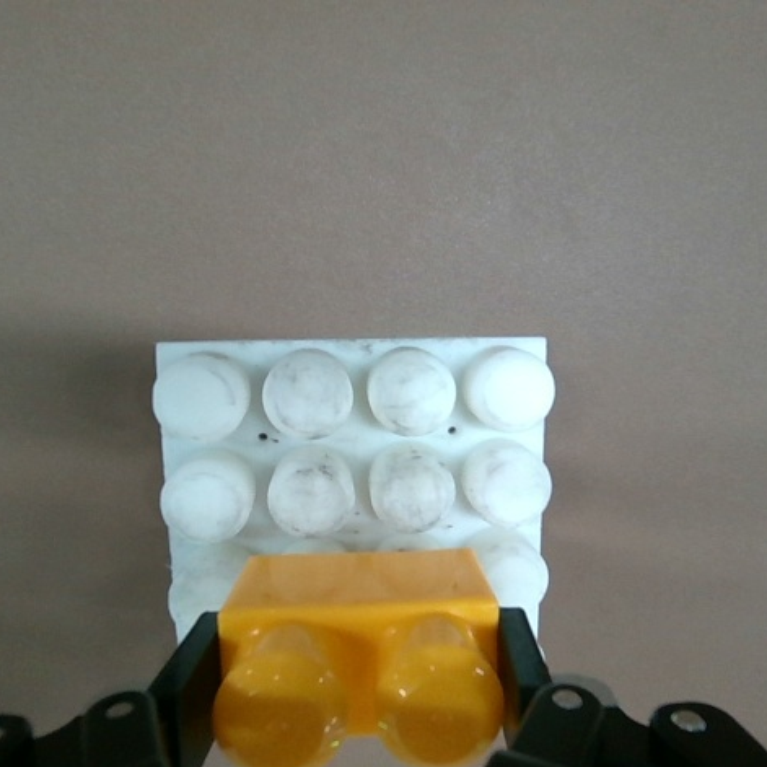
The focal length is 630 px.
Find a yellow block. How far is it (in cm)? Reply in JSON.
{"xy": [342, 644], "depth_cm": 13.7}
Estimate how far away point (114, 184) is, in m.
0.19
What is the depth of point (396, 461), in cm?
20.1
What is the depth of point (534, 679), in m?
0.12
